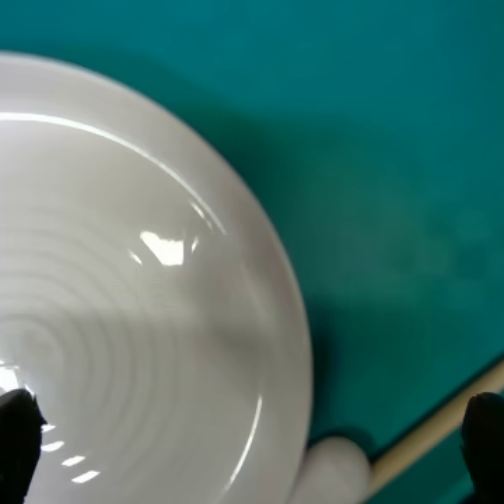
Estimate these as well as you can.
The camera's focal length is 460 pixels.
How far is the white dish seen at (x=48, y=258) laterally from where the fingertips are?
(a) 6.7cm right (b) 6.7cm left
b
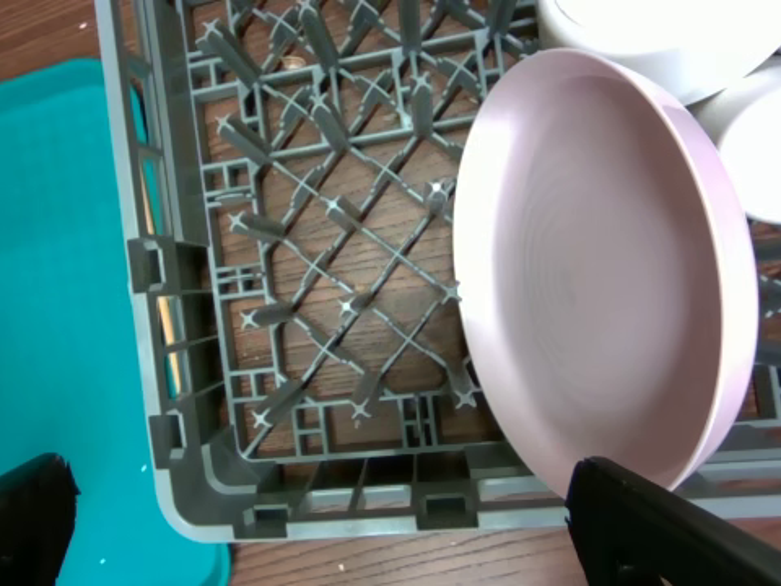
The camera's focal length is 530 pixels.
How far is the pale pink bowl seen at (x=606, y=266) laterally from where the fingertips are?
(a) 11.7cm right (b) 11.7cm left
a
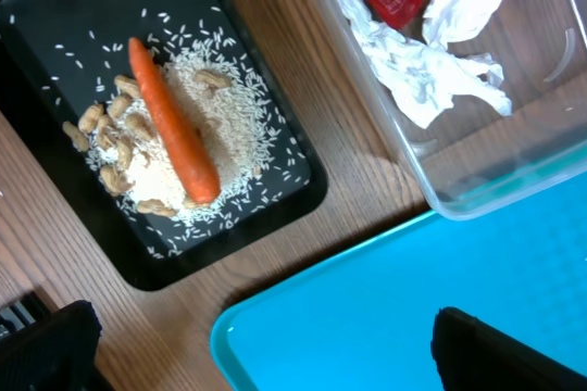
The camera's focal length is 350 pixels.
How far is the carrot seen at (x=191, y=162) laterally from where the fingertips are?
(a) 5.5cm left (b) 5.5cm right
a
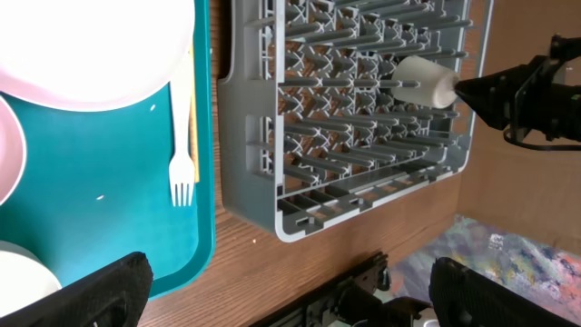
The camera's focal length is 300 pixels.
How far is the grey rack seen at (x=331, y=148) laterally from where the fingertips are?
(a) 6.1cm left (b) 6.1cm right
b
